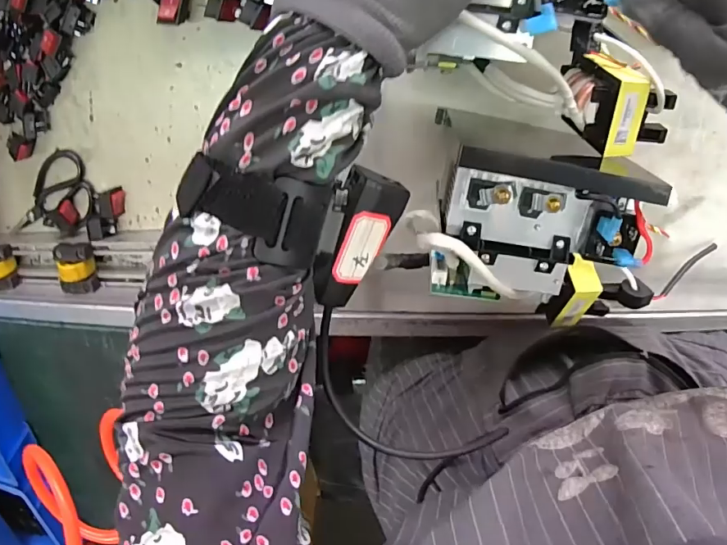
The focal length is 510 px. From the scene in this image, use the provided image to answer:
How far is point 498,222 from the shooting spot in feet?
0.95

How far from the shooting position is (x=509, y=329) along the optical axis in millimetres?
431

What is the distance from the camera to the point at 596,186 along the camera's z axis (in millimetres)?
260

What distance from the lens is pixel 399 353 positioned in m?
0.52

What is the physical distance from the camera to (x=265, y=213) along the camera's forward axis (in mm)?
201

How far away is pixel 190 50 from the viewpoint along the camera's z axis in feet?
1.49

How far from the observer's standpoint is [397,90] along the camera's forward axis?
0.39 metres

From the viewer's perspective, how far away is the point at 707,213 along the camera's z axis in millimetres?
395
